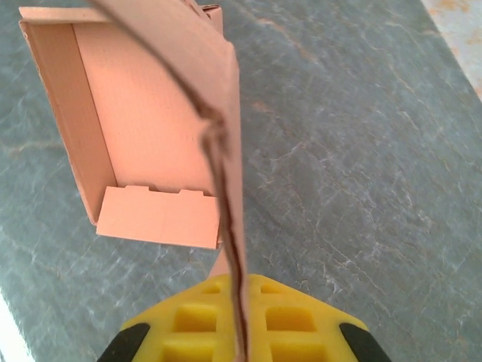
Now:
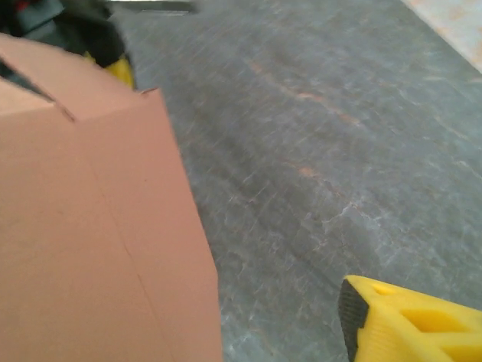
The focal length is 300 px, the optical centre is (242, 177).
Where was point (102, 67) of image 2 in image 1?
out of view
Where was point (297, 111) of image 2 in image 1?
[256, 38]
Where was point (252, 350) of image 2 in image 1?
[192, 281]
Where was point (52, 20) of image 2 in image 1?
moved
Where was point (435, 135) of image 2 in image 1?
[386, 83]
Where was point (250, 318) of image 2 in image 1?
[191, 252]
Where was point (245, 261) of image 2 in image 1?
hidden
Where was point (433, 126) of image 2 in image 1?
[385, 74]
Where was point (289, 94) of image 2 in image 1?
[249, 17]
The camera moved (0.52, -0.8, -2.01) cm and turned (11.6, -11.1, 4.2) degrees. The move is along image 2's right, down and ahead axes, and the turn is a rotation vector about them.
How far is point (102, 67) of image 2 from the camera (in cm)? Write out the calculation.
Same point in image 1: out of view, so can't triangulate
Depth by eye: about 19.0 cm
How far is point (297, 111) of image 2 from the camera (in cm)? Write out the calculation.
Same point in image 1: (256, 38)
Lens distortion: small
With the camera's turn undone = (256, 38) rotated by (-11.6, 11.1, -4.2) degrees = (305, 101)
Shift in y = 101 - 111 = -10 px
Pixels from centre = 101 - 177 = -76 px
Depth = (focal length * move down - pixels from centre * move ahead) / shift = (300 * (-0.8) - (-76) * (-2.01)) / (-10) = (-240 - 152.76) / (-10) = -392.76 / (-10) = 39.3 cm
